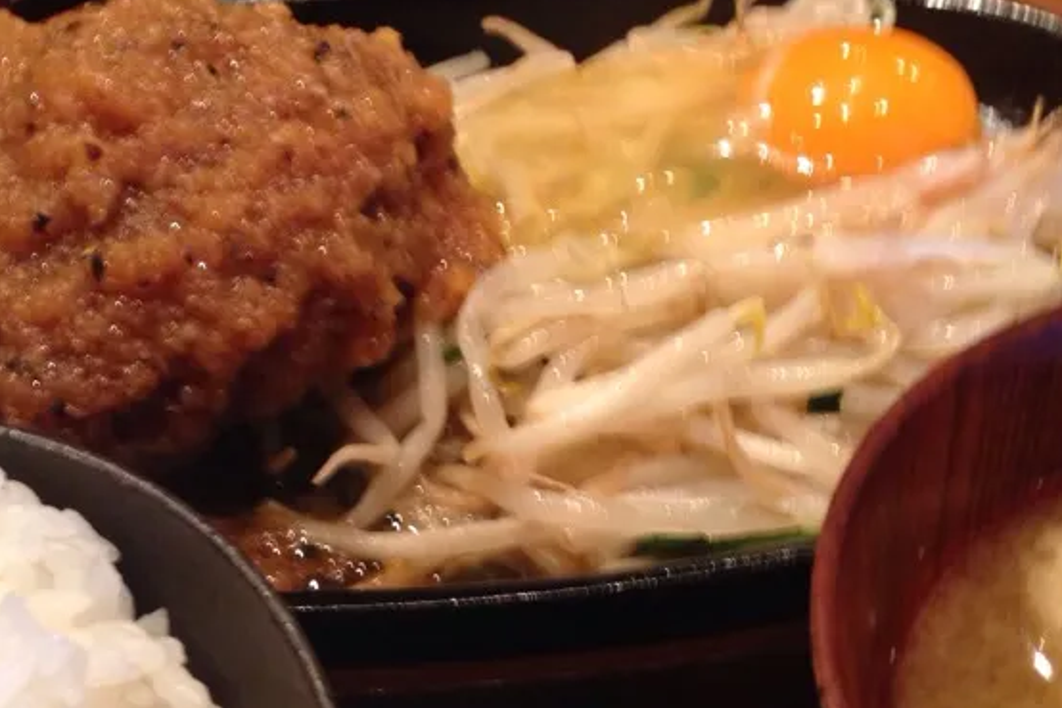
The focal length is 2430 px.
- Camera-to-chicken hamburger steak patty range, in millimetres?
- It's roughly 405 mm from the lens.
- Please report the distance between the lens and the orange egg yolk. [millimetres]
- Close to 496 mm.
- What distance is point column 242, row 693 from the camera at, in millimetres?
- Roughly 324 mm.
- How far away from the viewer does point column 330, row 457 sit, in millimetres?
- 446 mm from the camera.
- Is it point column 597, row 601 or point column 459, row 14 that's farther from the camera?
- point column 459, row 14
